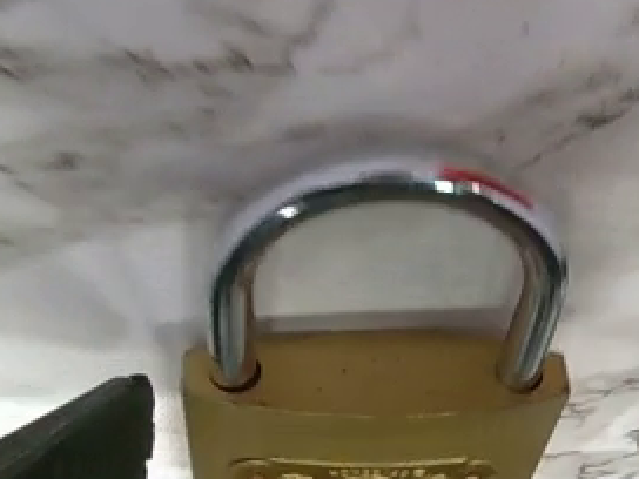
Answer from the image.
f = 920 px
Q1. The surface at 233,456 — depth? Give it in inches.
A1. Close to 6.5 in.

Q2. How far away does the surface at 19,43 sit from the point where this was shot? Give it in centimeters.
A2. 11.5 cm, roughly.

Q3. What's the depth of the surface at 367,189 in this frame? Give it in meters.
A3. Depth: 0.126 m.

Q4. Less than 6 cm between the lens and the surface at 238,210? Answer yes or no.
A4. No.

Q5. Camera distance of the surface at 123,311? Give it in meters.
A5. The depth is 0.155 m.

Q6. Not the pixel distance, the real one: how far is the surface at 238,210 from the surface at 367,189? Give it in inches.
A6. Estimated: 0.9 in.

